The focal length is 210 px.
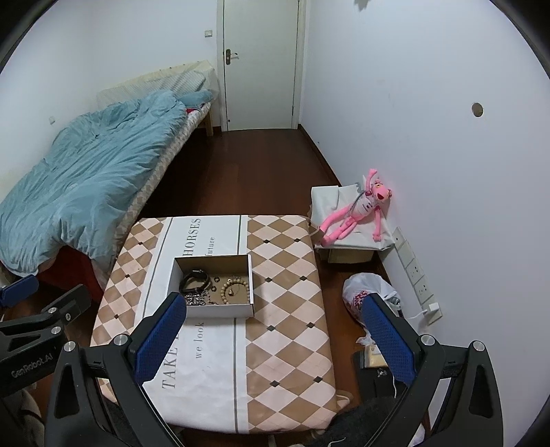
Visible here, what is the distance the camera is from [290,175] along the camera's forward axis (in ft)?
5.423

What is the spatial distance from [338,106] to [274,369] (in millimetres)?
1551

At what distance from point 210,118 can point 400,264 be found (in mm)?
2333

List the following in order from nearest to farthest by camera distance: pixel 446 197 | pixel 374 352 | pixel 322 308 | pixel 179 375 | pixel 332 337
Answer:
pixel 179 375, pixel 322 308, pixel 446 197, pixel 374 352, pixel 332 337

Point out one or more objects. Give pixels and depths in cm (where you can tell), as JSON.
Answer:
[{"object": "wooden bead bracelet", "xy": [234, 291]}, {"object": "checkered cloth", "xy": [285, 309], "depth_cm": 44.3}, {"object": "black bracelet", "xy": [195, 279]}, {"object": "shallow cardboard box", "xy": [247, 275]}, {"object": "silver chain", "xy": [197, 298]}]

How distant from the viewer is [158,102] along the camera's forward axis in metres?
1.294

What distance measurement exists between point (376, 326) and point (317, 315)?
0.373 meters

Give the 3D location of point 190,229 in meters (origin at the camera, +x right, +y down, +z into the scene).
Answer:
(-0.248, -0.012, 0.599)

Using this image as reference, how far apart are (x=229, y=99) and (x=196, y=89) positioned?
0.439 meters

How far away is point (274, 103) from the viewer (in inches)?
85.14

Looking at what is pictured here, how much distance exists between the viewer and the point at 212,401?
29.6 cm

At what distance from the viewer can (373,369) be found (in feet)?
2.171

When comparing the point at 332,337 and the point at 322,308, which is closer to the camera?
the point at 322,308

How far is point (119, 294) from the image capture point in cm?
43.1

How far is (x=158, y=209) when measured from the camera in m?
1.338

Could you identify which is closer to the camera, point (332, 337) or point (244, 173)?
point (332, 337)

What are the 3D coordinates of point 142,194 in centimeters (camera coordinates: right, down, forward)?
(-54.7, -16.3, 75.0)

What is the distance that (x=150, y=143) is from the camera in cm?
83.1
